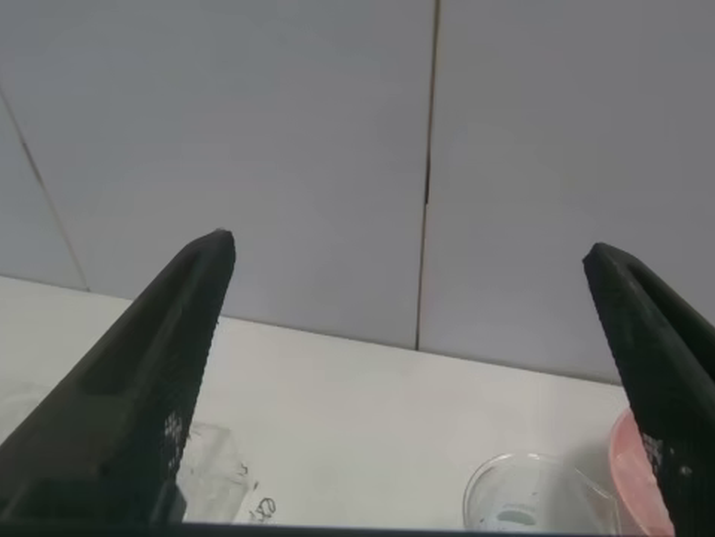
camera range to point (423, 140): 14.4 inches
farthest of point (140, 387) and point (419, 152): point (419, 152)
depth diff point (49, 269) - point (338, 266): 4.7 inches
